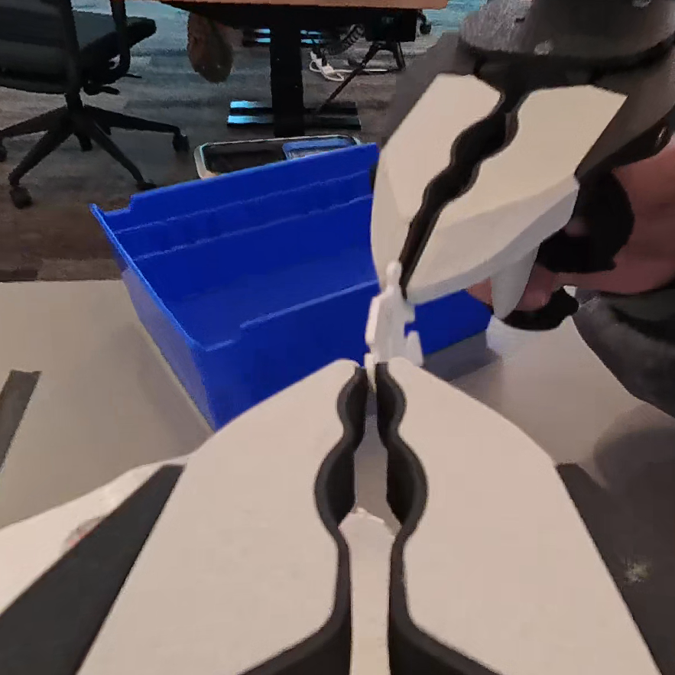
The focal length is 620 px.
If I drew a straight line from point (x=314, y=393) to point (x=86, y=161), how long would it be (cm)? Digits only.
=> 260.2
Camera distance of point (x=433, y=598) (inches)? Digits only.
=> 2.7
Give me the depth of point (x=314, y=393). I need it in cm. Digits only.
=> 11.3
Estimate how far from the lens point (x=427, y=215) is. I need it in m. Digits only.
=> 0.176
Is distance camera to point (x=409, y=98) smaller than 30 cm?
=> yes
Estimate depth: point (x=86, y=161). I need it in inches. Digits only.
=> 97.2
